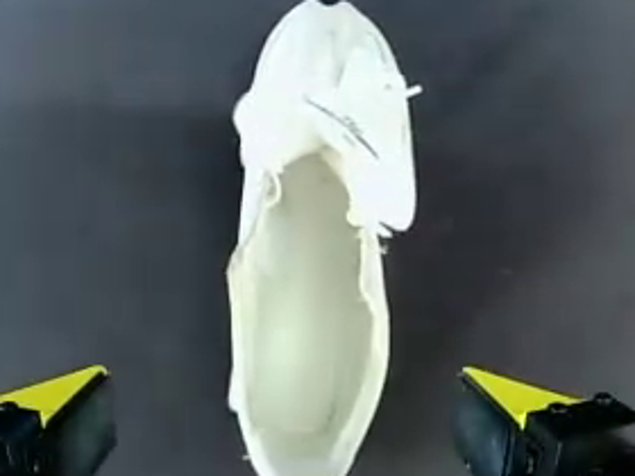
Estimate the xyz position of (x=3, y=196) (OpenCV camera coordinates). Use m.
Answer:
(-0.245, -0.028, 0.317)

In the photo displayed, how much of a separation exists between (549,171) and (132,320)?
0.323 meters

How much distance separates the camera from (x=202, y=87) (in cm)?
32.3

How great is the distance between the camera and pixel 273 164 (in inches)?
8.75

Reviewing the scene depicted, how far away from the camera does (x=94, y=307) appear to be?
31.8 cm

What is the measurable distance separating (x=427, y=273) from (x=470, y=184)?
69 millimetres

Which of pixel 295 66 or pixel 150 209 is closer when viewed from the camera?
pixel 295 66

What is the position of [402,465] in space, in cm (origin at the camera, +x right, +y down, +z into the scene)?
(6.4, 16.8, 32.2)

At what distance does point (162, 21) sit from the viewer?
0.323 meters

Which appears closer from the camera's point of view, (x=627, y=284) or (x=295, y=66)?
(x=295, y=66)

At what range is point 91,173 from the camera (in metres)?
0.320

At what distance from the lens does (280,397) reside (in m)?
0.242

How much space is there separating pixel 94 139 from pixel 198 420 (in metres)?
0.218

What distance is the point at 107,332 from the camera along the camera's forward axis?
31.8cm

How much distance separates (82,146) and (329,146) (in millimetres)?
206

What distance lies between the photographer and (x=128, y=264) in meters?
0.320

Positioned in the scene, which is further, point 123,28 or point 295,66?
point 123,28

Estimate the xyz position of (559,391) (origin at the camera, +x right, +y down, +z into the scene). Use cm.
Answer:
(18.7, 12.1, 32.6)

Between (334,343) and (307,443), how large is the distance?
2.24 inches

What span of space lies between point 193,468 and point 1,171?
273mm

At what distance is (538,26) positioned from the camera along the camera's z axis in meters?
0.331
